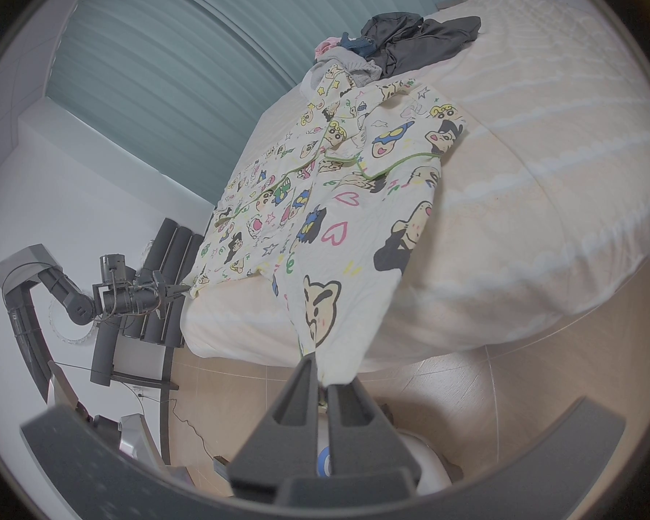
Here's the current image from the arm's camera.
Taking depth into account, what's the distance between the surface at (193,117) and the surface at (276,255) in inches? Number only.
76.5
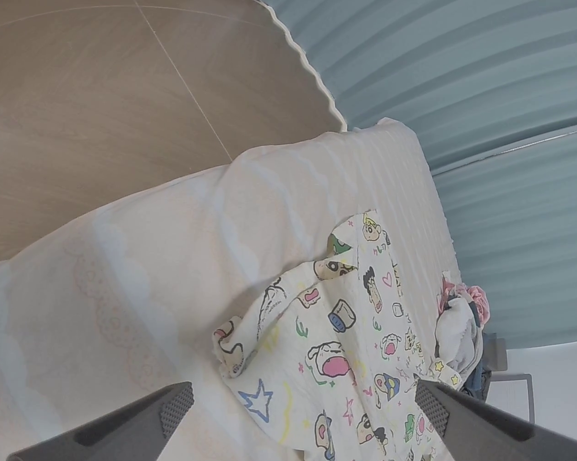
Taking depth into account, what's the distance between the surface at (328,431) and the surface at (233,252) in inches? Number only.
6.2
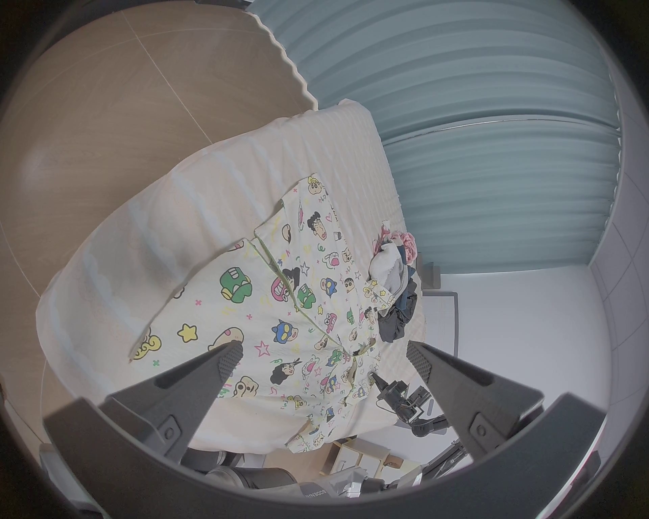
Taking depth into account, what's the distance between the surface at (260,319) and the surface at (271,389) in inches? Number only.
4.8
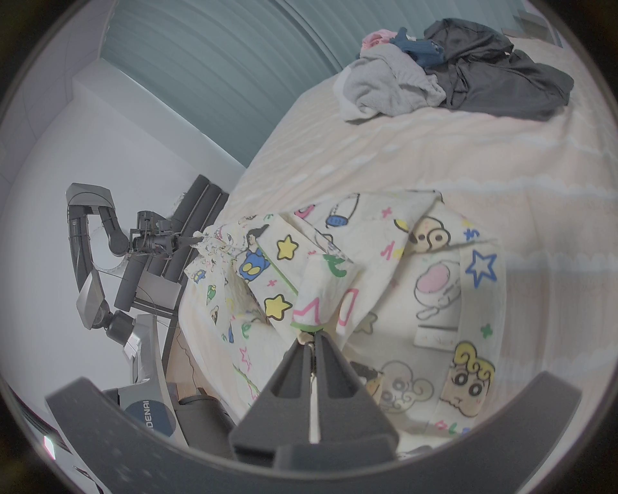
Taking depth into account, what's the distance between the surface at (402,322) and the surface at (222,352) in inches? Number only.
9.2
